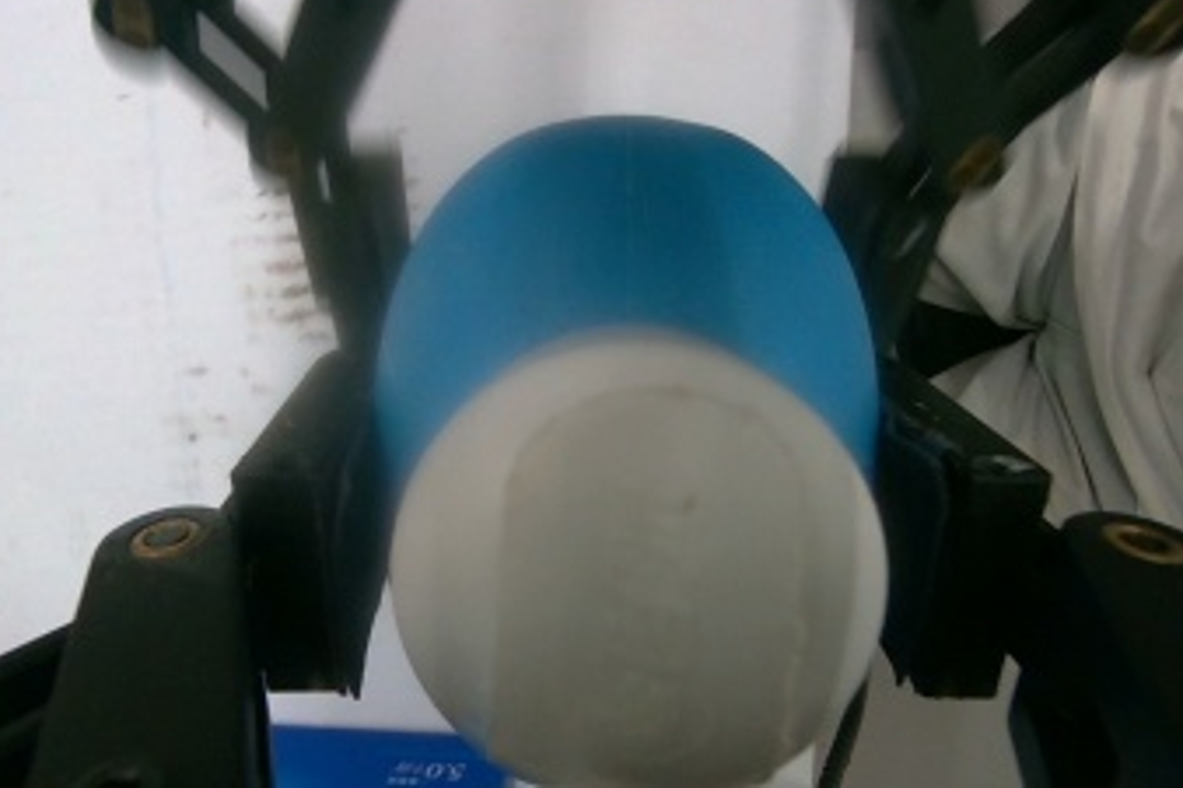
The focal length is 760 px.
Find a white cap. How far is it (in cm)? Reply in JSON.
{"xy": [638, 558], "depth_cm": 6.3}
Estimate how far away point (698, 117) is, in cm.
31.8
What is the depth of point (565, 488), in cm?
6.3
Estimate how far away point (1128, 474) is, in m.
0.435
